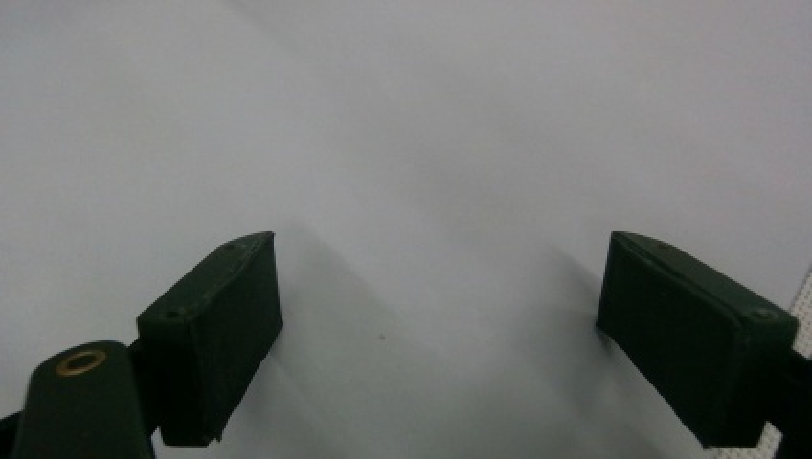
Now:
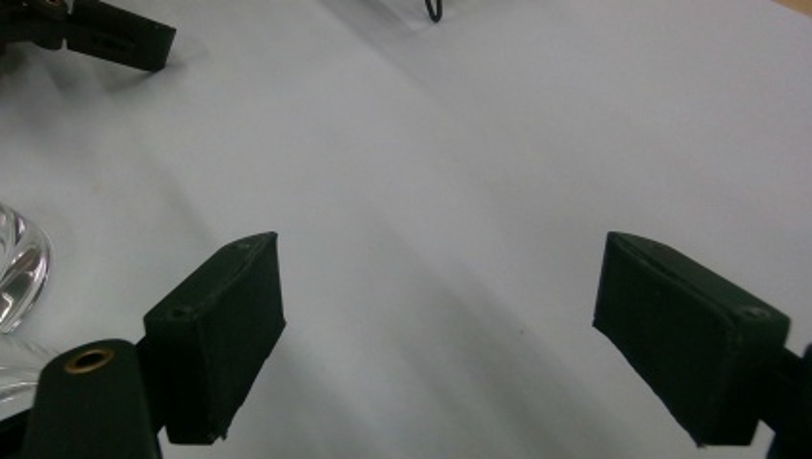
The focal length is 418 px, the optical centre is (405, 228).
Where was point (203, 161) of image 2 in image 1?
out of view
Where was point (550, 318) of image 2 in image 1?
[420, 315]
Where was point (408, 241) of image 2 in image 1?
[228, 229]
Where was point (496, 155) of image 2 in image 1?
[351, 105]
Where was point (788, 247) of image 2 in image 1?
[703, 192]
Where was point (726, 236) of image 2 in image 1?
[635, 184]
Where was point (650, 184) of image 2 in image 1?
[542, 128]
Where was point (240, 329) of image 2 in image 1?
on the gripper
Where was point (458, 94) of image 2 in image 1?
[303, 31]
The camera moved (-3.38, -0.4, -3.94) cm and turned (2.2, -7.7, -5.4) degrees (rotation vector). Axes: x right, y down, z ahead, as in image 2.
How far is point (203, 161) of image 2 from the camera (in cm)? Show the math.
In image 1: out of view, so can't triangulate
Depth ≈ 18.2 cm
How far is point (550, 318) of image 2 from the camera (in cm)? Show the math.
In image 1: (420, 315)
Lens distortion: small
Without the rotation = (420, 315) rotated by (-2.2, 7.7, 5.4) degrees = (468, 337)
Disparity in x = 468 - 550 = -82 px
Pixels from centre = 468 - 405 = 63 px
Depth = (focal length · move right - pixels from centre · move ahead) / disparity = (418 · (-3.38) - 63 · (-3.94)) / (-82) = (-1412.84 - (-248.22)) / (-82) = -1164.62 / (-82) = 14.2 cm
